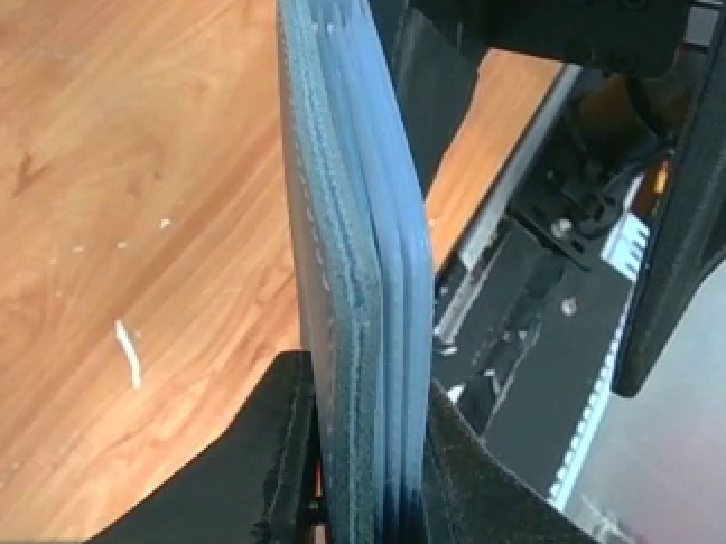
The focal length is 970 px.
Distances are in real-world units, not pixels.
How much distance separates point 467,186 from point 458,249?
43 mm

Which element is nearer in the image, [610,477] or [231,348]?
[231,348]

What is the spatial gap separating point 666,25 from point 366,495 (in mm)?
133

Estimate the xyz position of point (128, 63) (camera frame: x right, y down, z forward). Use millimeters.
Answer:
(-124, -110, 513)

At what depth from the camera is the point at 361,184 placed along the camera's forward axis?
9.5 centimetres

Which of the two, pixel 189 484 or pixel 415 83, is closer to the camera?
pixel 189 484

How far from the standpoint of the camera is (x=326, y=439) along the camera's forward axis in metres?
0.102

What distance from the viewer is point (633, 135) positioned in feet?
2.019

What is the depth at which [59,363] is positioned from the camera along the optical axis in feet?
1.463

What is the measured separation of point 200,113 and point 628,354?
41.2 centimetres

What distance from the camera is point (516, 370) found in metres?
0.568

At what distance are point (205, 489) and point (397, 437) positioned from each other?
0.019m

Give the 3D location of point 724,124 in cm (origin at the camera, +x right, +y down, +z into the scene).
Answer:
(5.2, -2.1, 13.9)

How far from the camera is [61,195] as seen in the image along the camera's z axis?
1.549 feet

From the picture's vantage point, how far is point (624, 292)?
2.072ft

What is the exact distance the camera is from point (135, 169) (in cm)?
49.6

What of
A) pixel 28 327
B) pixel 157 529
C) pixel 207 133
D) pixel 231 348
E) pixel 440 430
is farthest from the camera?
pixel 207 133

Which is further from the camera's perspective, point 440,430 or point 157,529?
point 440,430

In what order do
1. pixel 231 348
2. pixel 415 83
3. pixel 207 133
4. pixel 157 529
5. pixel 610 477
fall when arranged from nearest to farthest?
pixel 157 529 → pixel 415 83 → pixel 231 348 → pixel 207 133 → pixel 610 477

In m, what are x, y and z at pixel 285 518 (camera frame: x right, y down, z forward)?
(-0.007, 0.022, 0.088)

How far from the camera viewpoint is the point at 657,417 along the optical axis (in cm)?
61.2

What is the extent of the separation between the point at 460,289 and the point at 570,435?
4.26 inches

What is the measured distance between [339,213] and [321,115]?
0.045 ft
